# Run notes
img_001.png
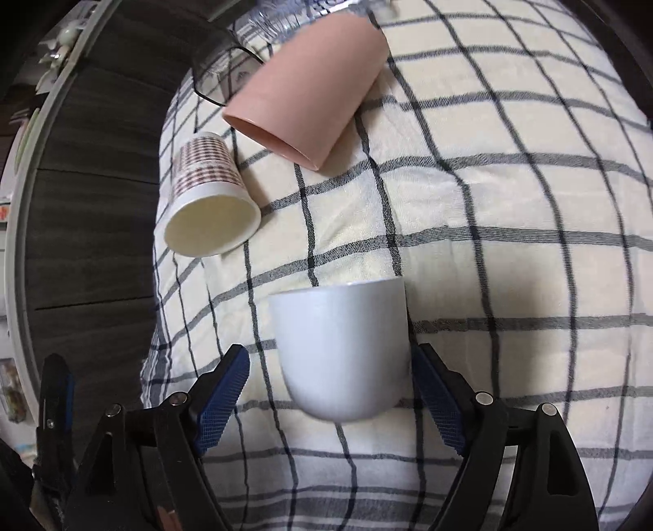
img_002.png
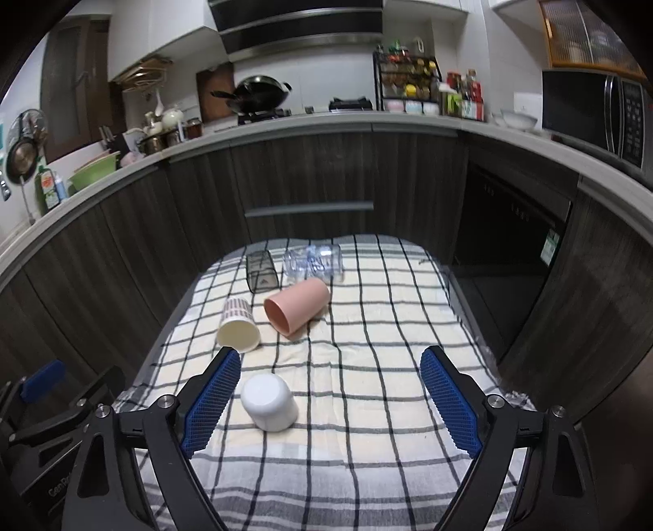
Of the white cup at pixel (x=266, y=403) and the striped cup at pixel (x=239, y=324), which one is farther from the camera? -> The striped cup
